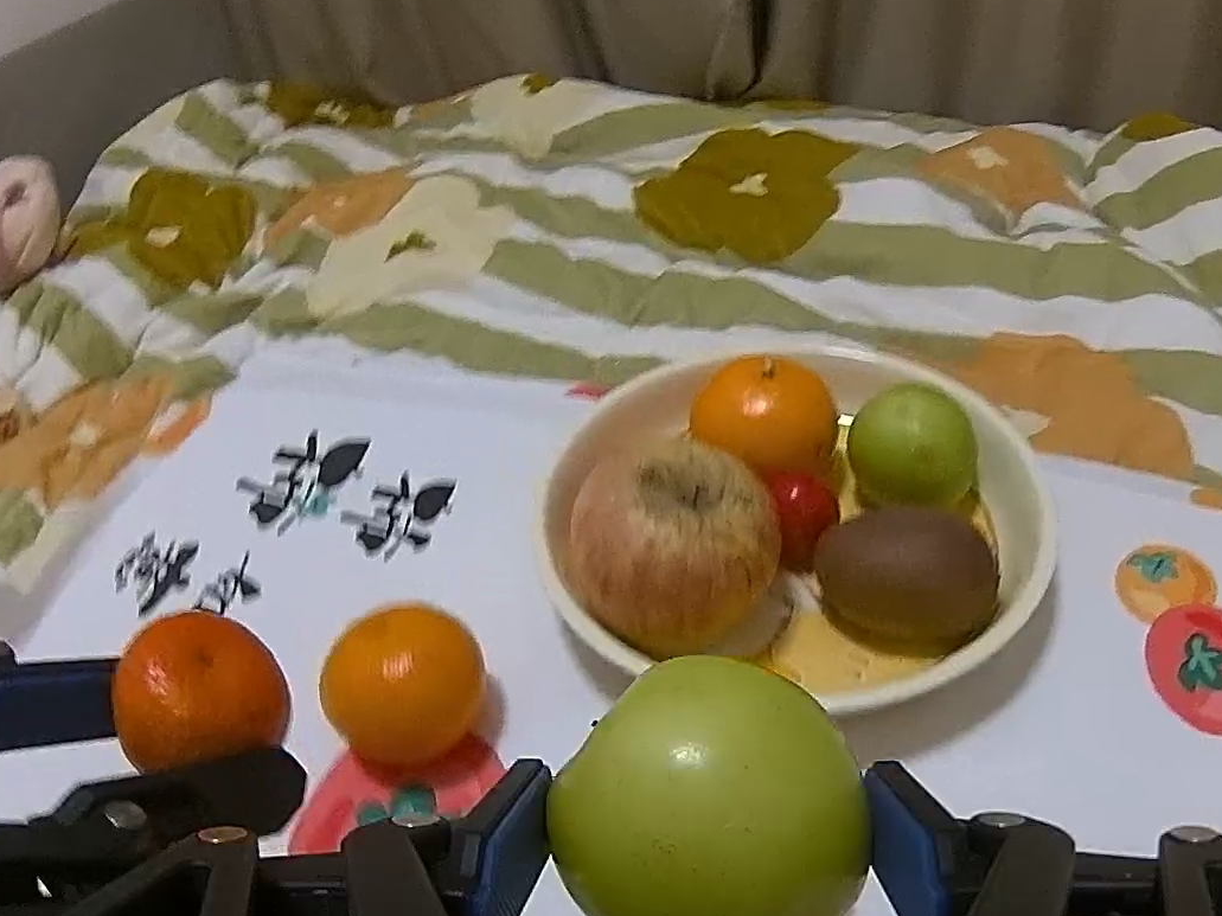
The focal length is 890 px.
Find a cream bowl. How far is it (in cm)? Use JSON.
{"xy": [1024, 563], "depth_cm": 31.1}
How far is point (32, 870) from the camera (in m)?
0.09
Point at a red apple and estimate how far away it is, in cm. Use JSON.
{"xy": [667, 539], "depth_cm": 27.3}
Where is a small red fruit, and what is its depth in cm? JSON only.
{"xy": [803, 510], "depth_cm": 32.4}
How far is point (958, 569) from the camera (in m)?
0.29
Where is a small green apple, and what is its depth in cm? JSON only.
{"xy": [913, 442], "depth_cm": 33.0}
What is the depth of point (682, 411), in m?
0.39
